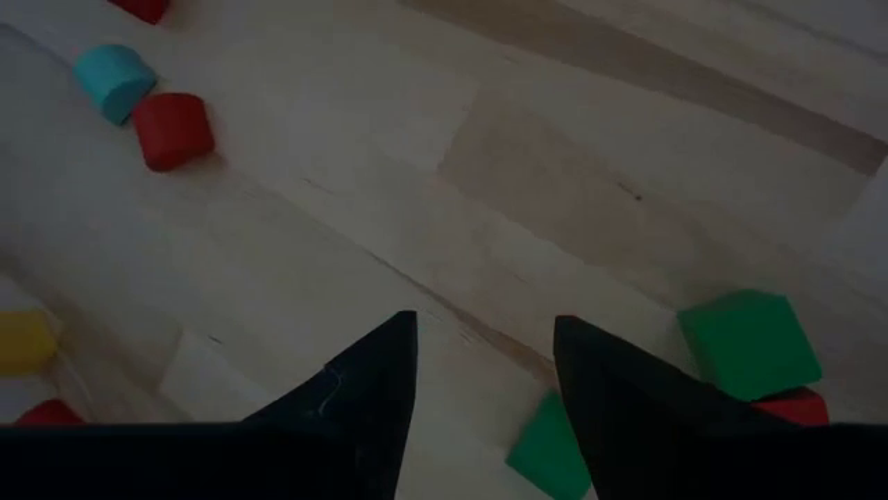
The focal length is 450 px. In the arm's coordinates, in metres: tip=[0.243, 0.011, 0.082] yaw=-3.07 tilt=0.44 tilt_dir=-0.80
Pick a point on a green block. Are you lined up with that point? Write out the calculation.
Green block: pixel (744, 334)
Spot straight below the gripper: (535, 289)
Gap right in the picture ≈ 0.073 m
Gap up in the picture ≈ -0.010 m
Picture right, in the arm's axes = (cos(yaw), sin(yaw)) = (cos(-3.07), sin(-3.07)) = (-0.997, -0.072)
Picture up, in the arm's axes = (-sin(yaw), cos(yaw)) = (0.072, -0.997)
Move = gap right × picture right + gap up × picture up = 0.073 × (-0.997, -0.072) + (-0.010) × (0.072, -0.997) = (-0.074, 0.005) m
New position = tip + move = (0.243, 0.011) + (-0.074, 0.005) = (0.169, 0.016) m
Length of the move = √((-0.074)² + 0.005²) = 0.074 m
Lined up (within 0.02 m)? 0.074 ≥ 0.02, so no
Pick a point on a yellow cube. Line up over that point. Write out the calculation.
Yellow cube: pixel (29, 346)
Spot straight below the gripper: (535, 289)
Gap right in the picture ≈ -0.289 m
Gap up in the picture ≈ -0.041 m
Picture right, in the arm's axes = (cos(yaw), sin(yaw)) = (cos(-3.07), sin(-3.07)) = (-0.997, -0.072)
Picture up, in the arm's axes = (-sin(yaw), cos(yaw)) = (0.072, -0.997)
Move = gap right × picture right + gap up × picture up = -0.289 × (-0.997, -0.072) + (-0.041) × (0.072, -0.997) = (0.285, 0.062) m
New position = tip + move = (0.243, 0.011) + (0.285, 0.062) = (0.528, 0.073) m
Length of the move = √(0.285² + 0.062²) = 0.292 m
Lined up already (within 0.02 m)? 0.292 ≥ 0.02, so no
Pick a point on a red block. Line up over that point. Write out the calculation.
Red block: pixel (171, 120)
Spot straight below the gripper: (535, 289)
Gap right in the picture ≈ -0.184 m
Gap up in the picture ≈ 0.082 m
Picture right, in the arm's axes = (cos(yaw), sin(yaw)) = (cos(-3.07), sin(-3.07)) = (-0.997, -0.072)
Picture up, in the arm's axes = (-sin(yaw), cos(yaw)) = (0.072, -0.997)
Move = gap right × picture right + gap up × picture up = -0.184 × (-0.997, -0.072) + 0.082 × (0.072, -0.997) = (0.189, -0.069) m
New position = tip + move = (0.243, 0.011) + (0.189, -0.069) = (0.432, -0.058) m
Length of the move = √(0.189² + (-0.069)²) = 0.201 m
Lined up already (within 0.02 m)? 0.201 ≥ 0.02, so no
